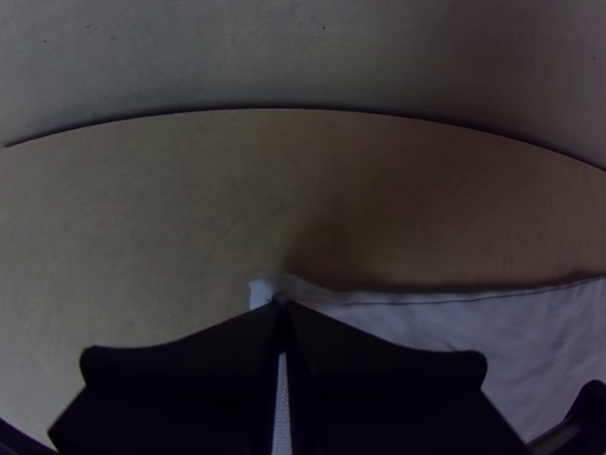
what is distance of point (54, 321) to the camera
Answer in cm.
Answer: It's about 12.7 centimetres away.
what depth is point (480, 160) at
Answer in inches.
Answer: I'd say 6.9 inches.
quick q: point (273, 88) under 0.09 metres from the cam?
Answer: no
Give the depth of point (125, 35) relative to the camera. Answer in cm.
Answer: Approximately 11.9 centimetres.
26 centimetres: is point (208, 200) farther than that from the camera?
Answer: no
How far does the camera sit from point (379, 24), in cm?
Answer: Roughly 12.7 centimetres.
